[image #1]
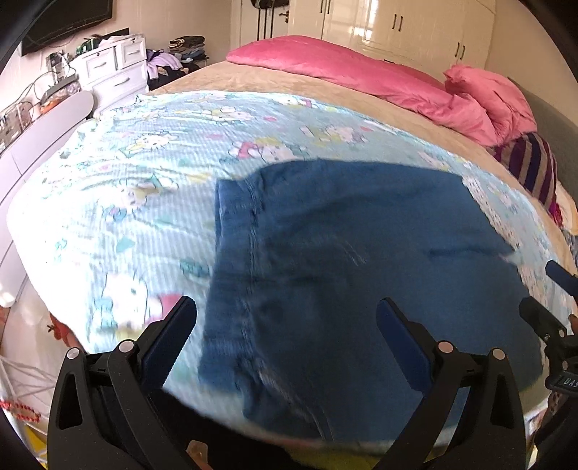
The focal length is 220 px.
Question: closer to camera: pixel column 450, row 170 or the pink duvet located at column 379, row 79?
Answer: Pixel column 450, row 170.

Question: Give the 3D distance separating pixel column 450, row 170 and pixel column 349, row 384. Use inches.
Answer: ~19.1 in.

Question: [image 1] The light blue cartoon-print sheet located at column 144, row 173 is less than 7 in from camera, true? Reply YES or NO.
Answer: NO.

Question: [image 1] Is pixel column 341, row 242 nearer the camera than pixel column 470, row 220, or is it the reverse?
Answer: Pixel column 341, row 242.

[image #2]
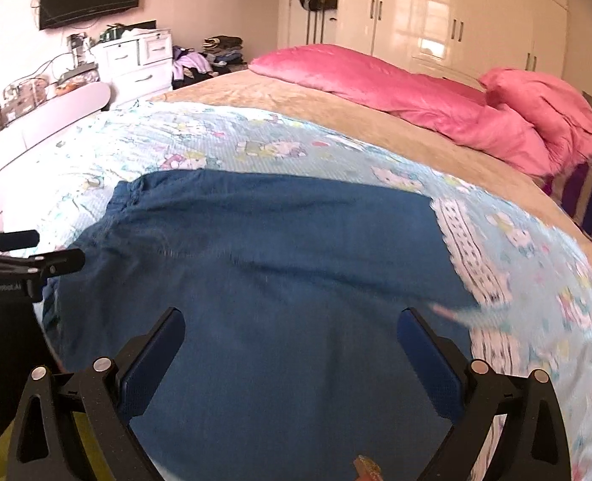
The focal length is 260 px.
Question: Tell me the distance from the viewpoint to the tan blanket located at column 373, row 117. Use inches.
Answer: ~27.1 in.

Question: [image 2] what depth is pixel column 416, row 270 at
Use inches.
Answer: ~10.3 in.

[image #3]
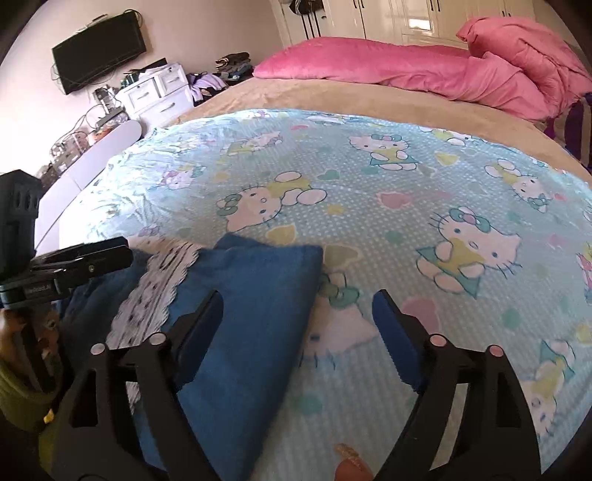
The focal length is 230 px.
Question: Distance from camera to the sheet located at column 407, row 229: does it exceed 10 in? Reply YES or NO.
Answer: NO.

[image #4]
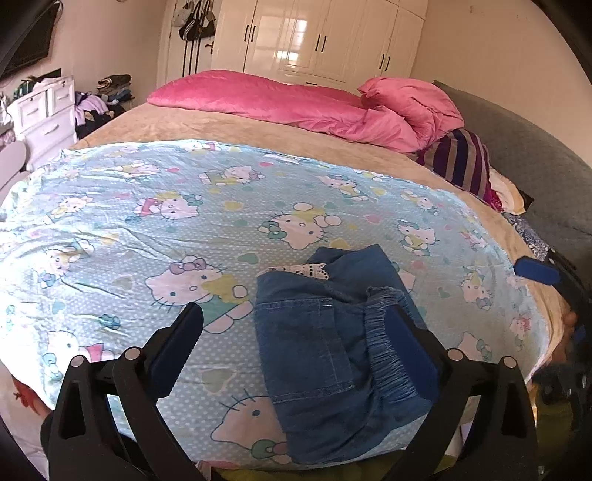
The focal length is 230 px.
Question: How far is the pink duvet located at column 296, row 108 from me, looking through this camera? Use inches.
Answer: ~32.2 in.

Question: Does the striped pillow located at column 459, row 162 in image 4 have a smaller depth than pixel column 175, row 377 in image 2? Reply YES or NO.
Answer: NO.

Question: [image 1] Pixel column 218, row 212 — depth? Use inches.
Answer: ~8.8 in.

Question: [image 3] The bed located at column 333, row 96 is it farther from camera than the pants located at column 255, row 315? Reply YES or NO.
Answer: YES.

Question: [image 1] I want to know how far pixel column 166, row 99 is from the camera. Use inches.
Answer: ~19.5 in.

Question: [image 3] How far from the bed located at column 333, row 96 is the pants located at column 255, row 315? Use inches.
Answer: ~24.1 in.

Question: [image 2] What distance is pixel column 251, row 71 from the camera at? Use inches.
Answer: ~47.5 in.

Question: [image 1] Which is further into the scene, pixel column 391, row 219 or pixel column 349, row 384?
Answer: Pixel column 391, row 219.

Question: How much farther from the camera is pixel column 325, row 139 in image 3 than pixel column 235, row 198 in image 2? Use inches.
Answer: 1.9 in.

